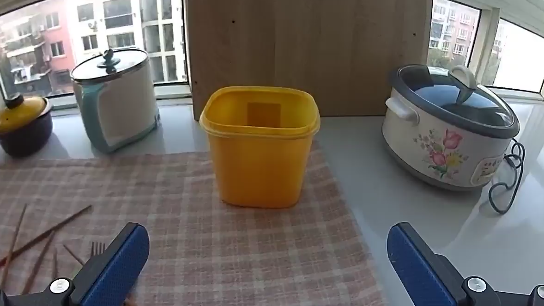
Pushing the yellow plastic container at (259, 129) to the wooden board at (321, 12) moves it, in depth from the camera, farther
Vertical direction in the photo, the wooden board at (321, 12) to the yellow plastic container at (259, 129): down.
